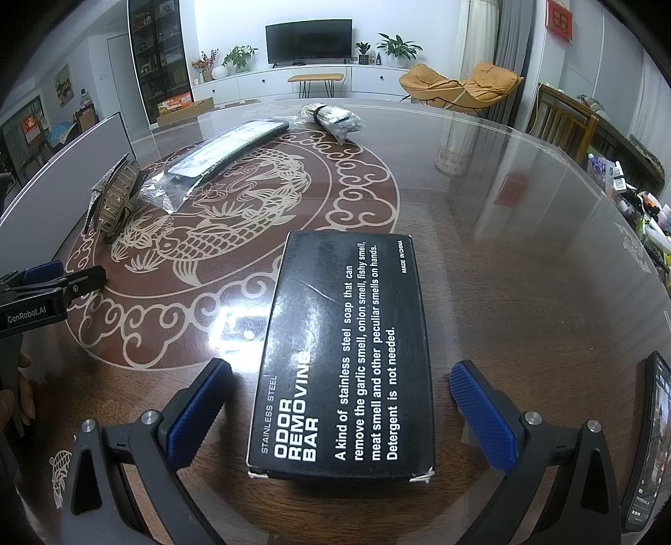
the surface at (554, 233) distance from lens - 15.9 centimetres
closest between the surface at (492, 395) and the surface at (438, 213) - The surface at (492, 395)
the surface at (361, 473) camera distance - 5.6 centimetres
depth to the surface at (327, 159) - 20.7 centimetres
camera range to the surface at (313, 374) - 7.6 centimetres
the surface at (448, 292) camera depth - 12.3 centimetres
